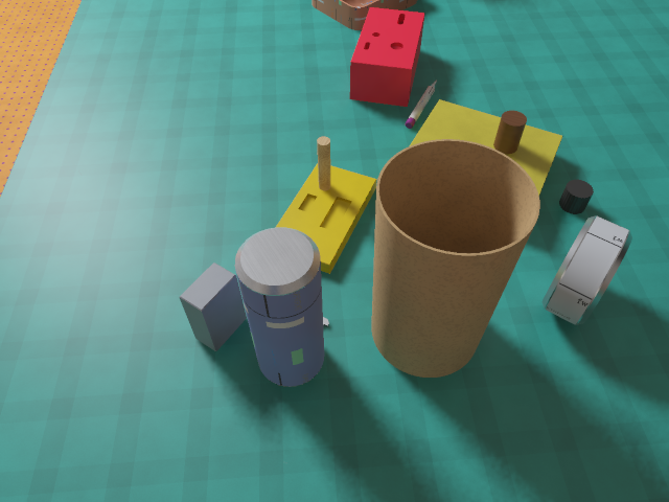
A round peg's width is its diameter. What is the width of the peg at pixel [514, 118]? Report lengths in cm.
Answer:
2.4
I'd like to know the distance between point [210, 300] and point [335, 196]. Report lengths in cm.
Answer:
18.5
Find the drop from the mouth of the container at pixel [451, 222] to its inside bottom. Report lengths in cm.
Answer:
15.8
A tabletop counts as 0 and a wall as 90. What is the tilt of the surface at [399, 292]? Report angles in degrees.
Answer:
88
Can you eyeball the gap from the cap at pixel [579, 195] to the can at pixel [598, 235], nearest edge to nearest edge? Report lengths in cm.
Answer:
6.2
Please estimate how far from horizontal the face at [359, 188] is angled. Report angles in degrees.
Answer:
0
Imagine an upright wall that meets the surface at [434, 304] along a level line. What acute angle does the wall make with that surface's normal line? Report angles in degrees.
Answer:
88
